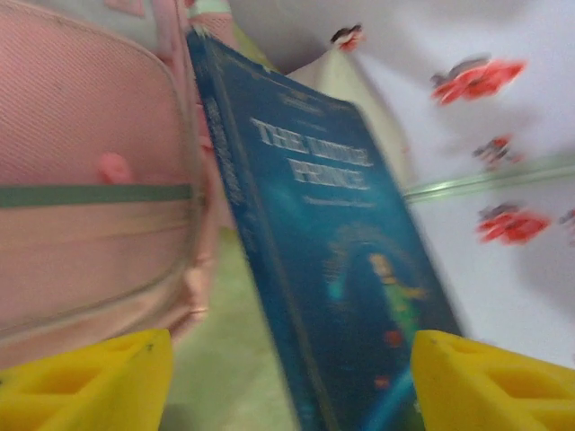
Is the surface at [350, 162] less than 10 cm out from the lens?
No.
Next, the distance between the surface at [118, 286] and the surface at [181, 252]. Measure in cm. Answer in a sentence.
A straight line from the surface at [118, 286] to the surface at [181, 252] would be 4.7 cm long.
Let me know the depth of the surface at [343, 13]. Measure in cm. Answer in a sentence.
The depth of the surface at [343, 13] is 42.3 cm.
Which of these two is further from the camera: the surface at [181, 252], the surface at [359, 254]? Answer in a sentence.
Out of the surface at [181, 252] and the surface at [359, 254], the one further from the camera is the surface at [181, 252].
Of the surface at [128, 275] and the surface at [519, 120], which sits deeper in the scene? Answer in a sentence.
In this photo, of the surface at [128, 275] and the surface at [519, 120], the more distant one is the surface at [519, 120].
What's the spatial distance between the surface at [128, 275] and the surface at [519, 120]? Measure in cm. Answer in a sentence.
The surface at [519, 120] lies at a distance from the surface at [128, 275] of about 62.9 cm.
